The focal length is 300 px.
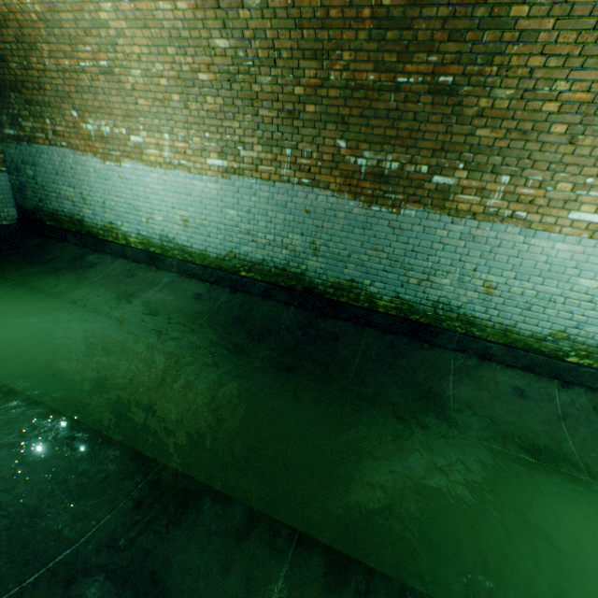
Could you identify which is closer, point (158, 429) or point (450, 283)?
point (158, 429)

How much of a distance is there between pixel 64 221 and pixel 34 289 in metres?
2.07

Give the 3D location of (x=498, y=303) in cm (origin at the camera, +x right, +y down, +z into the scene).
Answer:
(272, 6, 408)

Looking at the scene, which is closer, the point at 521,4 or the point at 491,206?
the point at 521,4

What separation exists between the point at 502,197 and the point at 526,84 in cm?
114

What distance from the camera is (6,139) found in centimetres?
632

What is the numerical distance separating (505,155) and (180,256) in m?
5.26

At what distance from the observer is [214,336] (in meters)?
4.45

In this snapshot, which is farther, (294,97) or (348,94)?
(294,97)

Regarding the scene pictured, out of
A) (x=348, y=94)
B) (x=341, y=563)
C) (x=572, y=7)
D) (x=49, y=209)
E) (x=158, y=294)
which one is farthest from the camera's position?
(x=49, y=209)

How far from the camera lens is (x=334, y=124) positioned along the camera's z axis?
3969 mm

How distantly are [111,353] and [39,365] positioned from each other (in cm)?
74

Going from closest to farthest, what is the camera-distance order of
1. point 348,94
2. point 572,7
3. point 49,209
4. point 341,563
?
point 341,563 → point 572,7 → point 348,94 → point 49,209

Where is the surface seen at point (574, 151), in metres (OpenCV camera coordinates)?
(2.99, -1.60, 3.25)

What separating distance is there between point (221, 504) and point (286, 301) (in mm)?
3229

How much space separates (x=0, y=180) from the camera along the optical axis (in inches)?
256

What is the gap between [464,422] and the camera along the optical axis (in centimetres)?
348

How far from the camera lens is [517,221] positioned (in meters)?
3.70

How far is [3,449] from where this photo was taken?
7.97ft

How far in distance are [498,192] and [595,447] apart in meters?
3.10

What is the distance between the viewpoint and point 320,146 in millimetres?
4160

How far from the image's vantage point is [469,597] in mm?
2080

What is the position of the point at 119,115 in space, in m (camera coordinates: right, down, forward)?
(-3.07, -3.14, 5.11)
